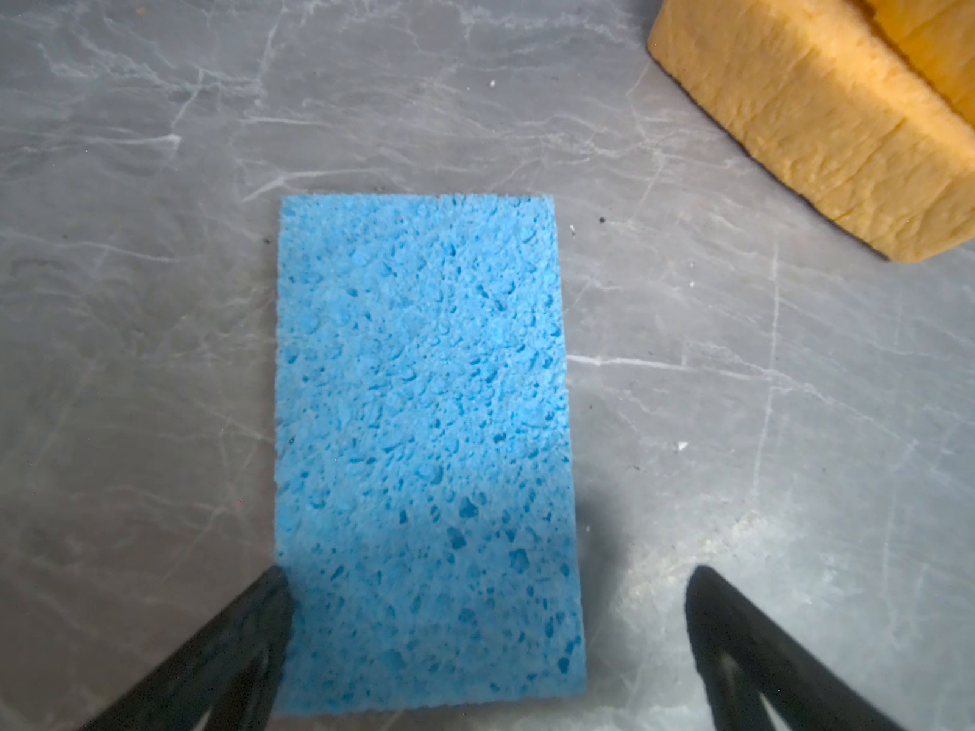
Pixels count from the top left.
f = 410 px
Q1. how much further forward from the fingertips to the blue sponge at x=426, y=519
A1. 1.3 cm.

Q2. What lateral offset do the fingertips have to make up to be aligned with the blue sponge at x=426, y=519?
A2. 1.5 cm to the left.

